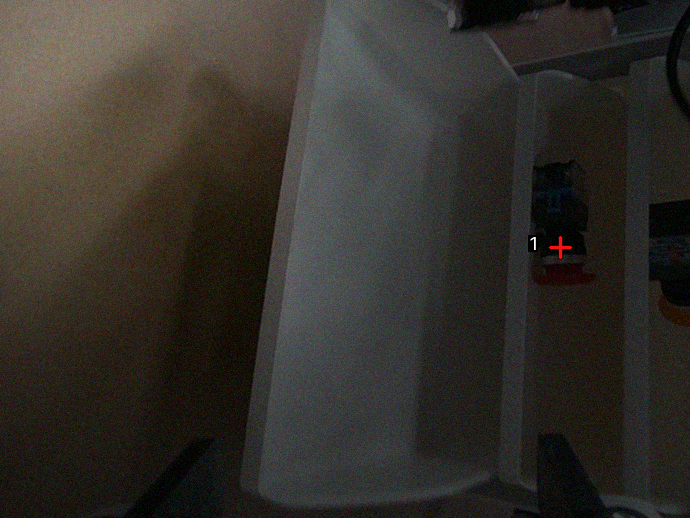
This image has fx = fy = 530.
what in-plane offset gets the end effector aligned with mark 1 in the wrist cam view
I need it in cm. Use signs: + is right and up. (10.0, 4.6)
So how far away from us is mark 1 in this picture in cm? 33.6
